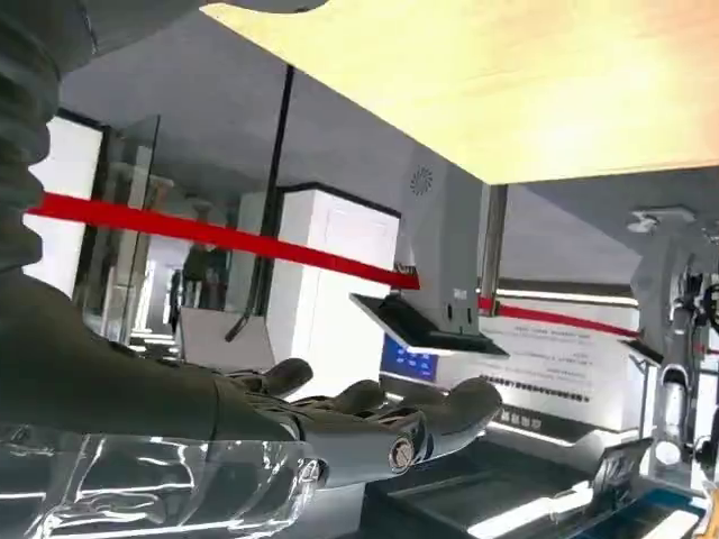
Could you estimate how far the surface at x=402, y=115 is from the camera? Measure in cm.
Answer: About 51.8cm
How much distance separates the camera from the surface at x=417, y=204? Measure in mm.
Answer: About 1621mm
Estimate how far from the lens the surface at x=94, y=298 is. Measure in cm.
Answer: About 289.1cm
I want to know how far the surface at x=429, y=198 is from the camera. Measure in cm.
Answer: About 157.8cm
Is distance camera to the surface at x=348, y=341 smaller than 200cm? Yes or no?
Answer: No
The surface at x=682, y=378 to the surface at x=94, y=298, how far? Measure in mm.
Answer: About 3036mm
